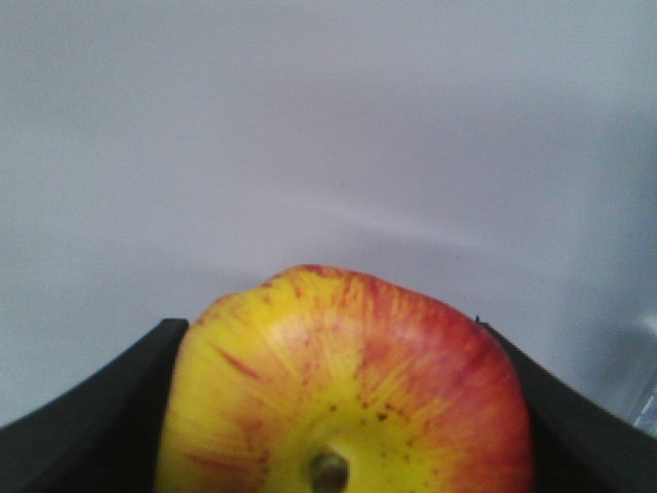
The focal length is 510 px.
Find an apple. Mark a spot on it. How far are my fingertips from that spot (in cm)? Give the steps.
Where the fingertips would meet: pixel (327, 359), depth ~ 12.0 cm
Apple: pixel (324, 379), depth ~ 8.2 cm
Ahead = object depth - fingertip depth = 8.2 - 12.0 = -3.8 cm
Right of the fingertips ~ -0.1 cm
Down from the fingertips ~ -0.6 cm
Straight-line distance = sqrt(ahead**2 + right**2 + down**2) = sqrt((-3.8)**2 + (-0.1)**2 + (-0.6)**2) = 3.8 cm
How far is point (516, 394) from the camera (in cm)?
8.6
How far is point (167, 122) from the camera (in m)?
0.15
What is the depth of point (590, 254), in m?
0.15
